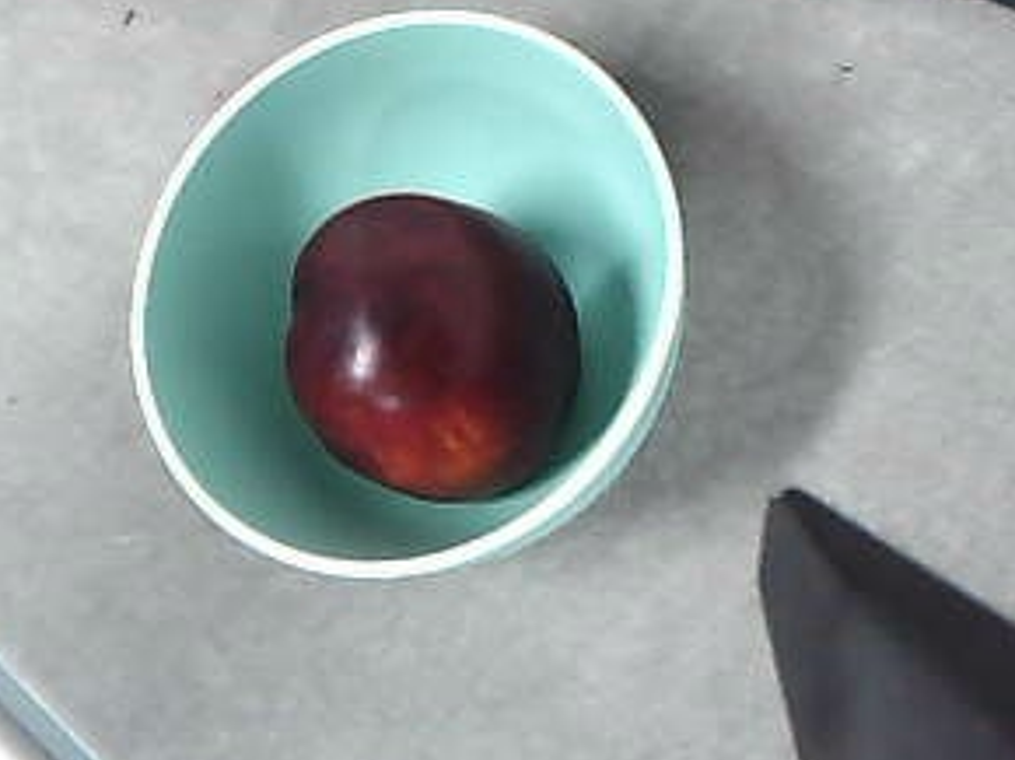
Q: Left or right: which way does the green bowl at (232, 211) travel to reach the plum in this shot?
A: right
Q: Would a finger opening of 0.1 metres be too small for the plum?
A: no
Q: For moving the plum to the green bowl at (232, 211), state the direction in the image: up or down.
A: up
